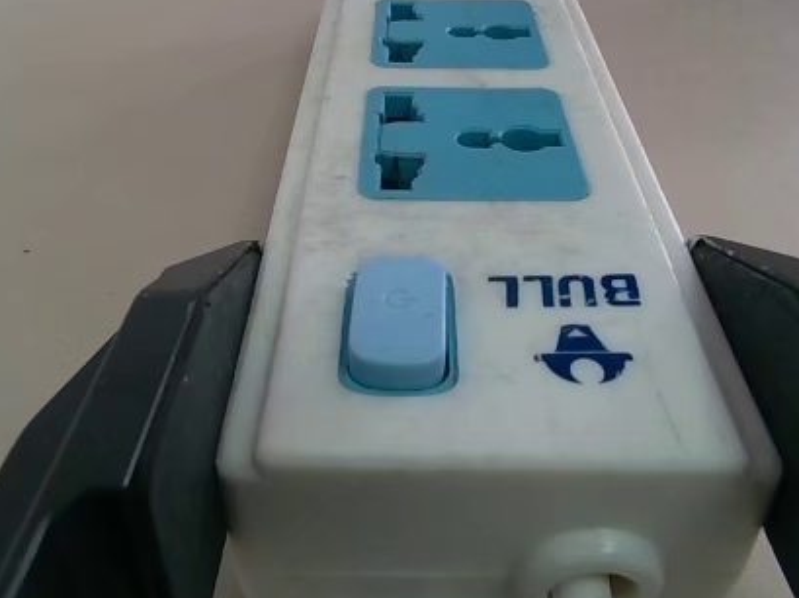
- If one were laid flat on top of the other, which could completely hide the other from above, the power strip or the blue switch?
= the power strip
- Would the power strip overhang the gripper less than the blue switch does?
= no
